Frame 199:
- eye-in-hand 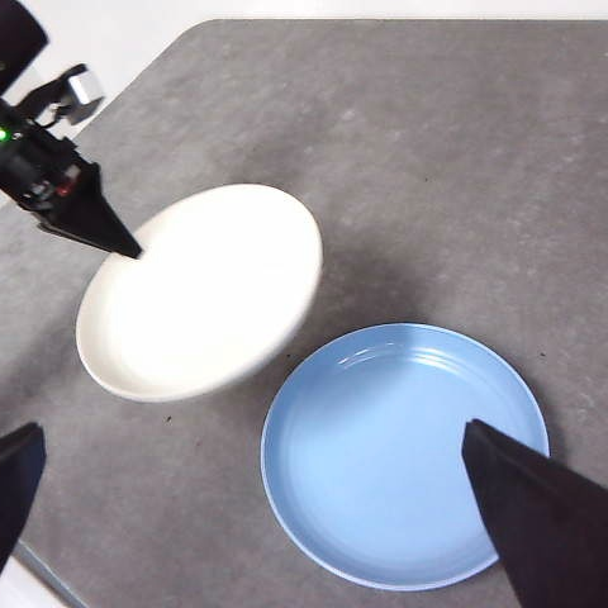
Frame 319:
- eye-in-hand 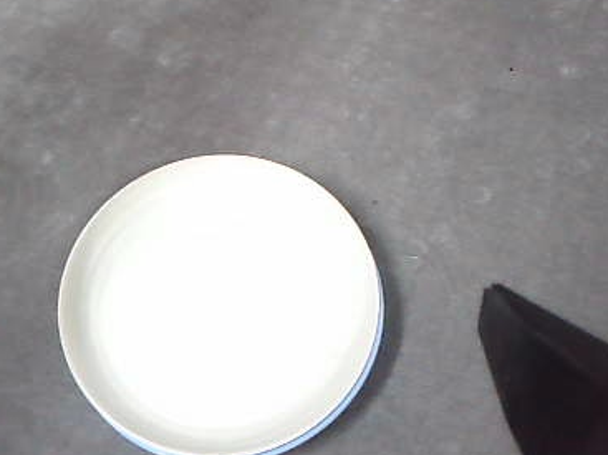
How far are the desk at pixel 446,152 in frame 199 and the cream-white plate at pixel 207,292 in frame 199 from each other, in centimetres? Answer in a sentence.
The straight-line distance between the desk at pixel 446,152 in frame 199 and the cream-white plate at pixel 207,292 in frame 199 is 31.8 centimetres.
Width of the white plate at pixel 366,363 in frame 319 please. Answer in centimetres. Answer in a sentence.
The real-world width of the white plate at pixel 366,363 in frame 319 is close to 20.3 centimetres.
